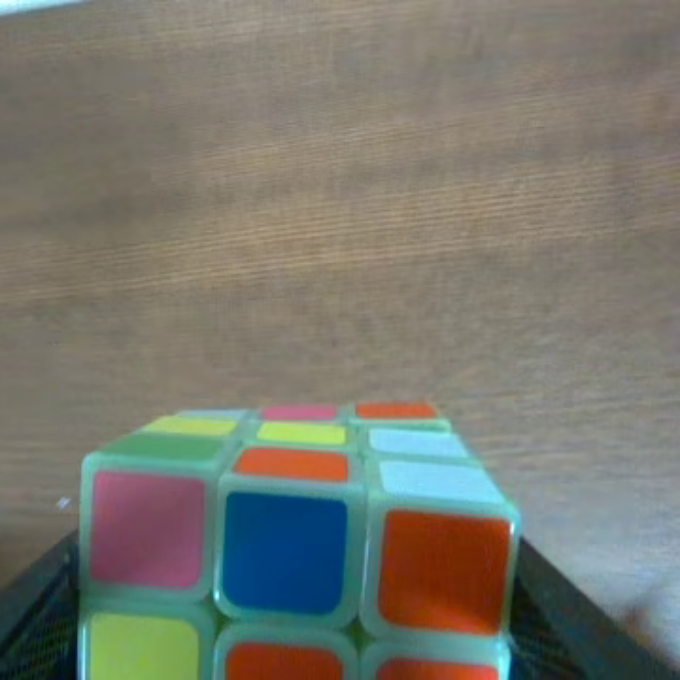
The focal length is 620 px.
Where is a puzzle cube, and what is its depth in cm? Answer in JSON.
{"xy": [261, 652], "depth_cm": 7.8}
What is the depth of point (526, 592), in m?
0.074
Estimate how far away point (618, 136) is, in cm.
26.8
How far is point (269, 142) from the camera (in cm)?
28.7
